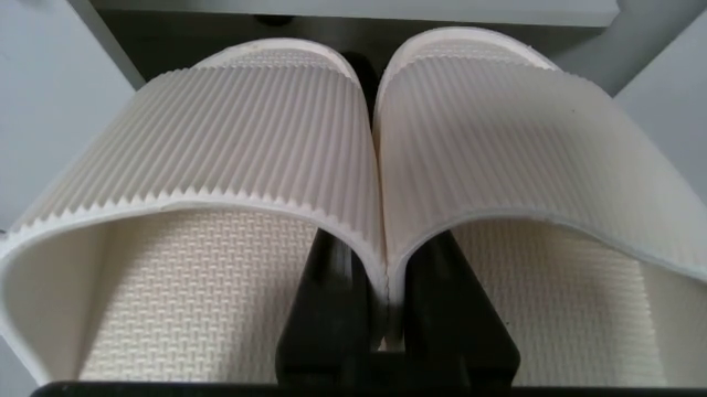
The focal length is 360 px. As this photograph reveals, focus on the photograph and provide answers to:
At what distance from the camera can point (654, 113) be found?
7.95 inches

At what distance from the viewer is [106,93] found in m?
0.225

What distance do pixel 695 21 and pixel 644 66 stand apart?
31mm

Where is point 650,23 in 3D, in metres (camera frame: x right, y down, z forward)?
(0.148, -0.086, 0.177)

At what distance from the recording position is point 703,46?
0.548 ft

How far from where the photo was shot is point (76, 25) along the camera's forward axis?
0.607 feet

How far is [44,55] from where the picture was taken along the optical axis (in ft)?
0.658

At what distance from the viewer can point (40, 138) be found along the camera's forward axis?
0.258m

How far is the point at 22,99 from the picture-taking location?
0.228 meters

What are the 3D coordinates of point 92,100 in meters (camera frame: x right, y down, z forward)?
(-0.167, -0.062, 0.230)

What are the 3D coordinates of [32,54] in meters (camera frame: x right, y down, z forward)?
(-0.178, -0.079, 0.200)

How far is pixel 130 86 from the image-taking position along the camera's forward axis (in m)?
0.220

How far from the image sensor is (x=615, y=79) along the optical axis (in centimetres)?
21.2
